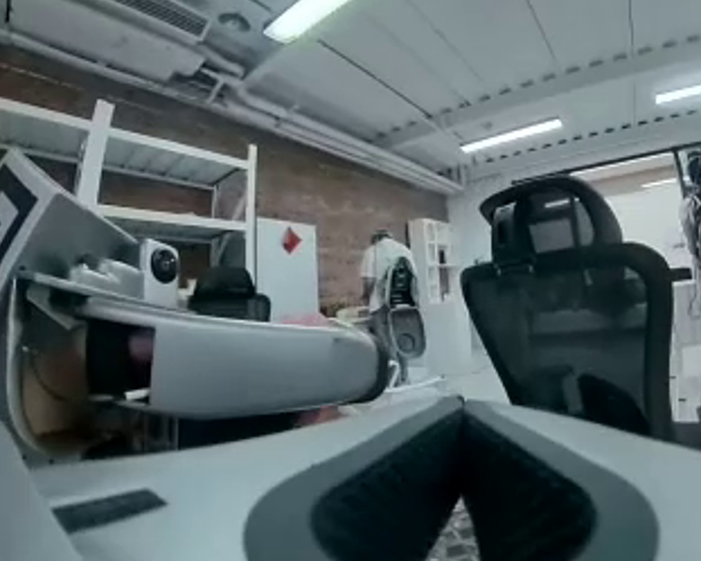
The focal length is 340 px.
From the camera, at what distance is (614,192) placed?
130.91 inches

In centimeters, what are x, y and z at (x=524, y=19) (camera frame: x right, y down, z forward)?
(110.4, -183.7, 173.1)

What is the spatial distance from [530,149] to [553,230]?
13.827 ft

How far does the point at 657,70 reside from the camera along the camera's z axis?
1.722 meters

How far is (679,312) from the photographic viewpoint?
55.58 inches

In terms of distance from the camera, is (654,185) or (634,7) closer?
(634,7)

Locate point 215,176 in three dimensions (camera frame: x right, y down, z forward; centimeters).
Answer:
(-98.1, -69.4, 241.0)

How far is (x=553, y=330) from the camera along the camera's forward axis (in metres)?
0.555

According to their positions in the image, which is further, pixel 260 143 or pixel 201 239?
pixel 260 143

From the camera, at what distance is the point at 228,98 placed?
244.3cm

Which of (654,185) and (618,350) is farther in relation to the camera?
(654,185)

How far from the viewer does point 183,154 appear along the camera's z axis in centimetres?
195.7

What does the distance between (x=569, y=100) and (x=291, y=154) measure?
2765 mm

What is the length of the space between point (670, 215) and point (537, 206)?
4.183 metres

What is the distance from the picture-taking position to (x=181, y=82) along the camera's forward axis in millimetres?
2280

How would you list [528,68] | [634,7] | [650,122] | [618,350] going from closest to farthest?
[618,350], [634,7], [528,68], [650,122]

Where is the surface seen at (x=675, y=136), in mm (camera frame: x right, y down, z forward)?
(3824, -1678, 2616)

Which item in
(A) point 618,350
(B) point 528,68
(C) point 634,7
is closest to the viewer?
(A) point 618,350

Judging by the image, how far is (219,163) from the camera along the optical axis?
2143mm

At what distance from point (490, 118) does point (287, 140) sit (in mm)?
1993

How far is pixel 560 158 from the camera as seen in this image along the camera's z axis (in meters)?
3.653

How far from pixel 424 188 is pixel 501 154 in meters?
1.165

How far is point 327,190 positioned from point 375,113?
919mm
